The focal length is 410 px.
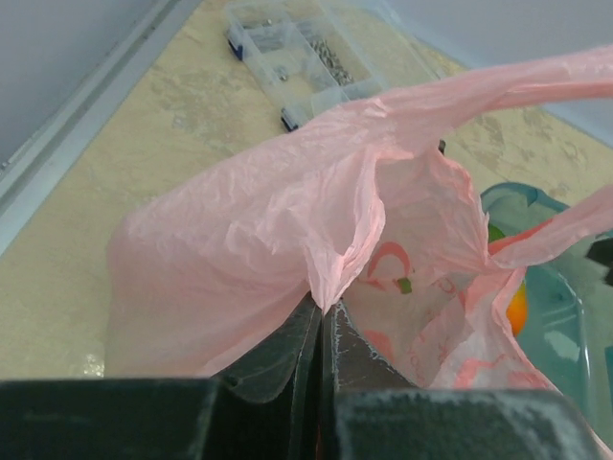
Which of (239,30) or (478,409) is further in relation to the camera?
(239,30)

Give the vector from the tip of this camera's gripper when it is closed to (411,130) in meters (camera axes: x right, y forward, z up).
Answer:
(0.038, 0.025, 0.068)

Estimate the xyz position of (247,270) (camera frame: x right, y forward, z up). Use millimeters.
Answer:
(-23, 169, -16)

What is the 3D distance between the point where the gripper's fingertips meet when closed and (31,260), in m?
0.301

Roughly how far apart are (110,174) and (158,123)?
7.5 cm

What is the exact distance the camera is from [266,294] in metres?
0.167

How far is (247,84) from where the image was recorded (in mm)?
485

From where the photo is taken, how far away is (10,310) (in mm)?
329

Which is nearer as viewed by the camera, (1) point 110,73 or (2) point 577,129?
(1) point 110,73

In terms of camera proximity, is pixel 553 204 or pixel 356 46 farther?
pixel 356 46

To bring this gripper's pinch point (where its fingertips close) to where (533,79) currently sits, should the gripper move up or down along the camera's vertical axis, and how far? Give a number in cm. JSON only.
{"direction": "up", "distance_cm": 8.1}

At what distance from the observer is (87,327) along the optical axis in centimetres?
33.7

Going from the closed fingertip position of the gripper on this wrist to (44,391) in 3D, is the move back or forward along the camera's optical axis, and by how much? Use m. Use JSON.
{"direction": "back", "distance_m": 0.113}

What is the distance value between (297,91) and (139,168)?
20.2cm

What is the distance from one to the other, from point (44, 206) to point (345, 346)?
36.1 centimetres

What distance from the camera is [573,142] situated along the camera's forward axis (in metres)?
0.627

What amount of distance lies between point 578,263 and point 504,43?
35.3 centimetres

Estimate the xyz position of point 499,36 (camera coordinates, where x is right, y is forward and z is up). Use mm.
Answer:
(294, 598, 294)

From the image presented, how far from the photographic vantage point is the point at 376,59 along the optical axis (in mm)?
568

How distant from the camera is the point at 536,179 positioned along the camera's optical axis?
56.2 centimetres

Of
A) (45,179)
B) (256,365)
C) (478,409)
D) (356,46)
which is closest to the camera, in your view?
(478,409)

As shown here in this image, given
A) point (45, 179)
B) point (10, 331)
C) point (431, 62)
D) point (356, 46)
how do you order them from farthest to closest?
point (431, 62) > point (356, 46) > point (45, 179) > point (10, 331)

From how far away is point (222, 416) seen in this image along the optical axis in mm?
40

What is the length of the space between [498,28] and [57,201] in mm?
611

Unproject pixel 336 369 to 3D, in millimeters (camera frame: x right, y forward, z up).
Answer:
(6, 81, -28)

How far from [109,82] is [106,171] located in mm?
118

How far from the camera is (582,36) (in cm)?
55.6
